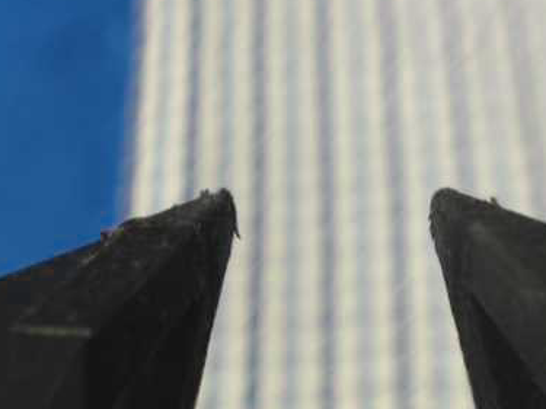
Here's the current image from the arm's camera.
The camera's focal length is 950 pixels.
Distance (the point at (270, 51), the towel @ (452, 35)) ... 0.081 metres
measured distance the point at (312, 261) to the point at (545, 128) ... 0.113 metres
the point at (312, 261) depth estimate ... 0.381 metres
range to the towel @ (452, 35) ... 0.414 metres
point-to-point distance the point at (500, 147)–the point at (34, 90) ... 0.211 metres
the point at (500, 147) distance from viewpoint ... 0.391 metres
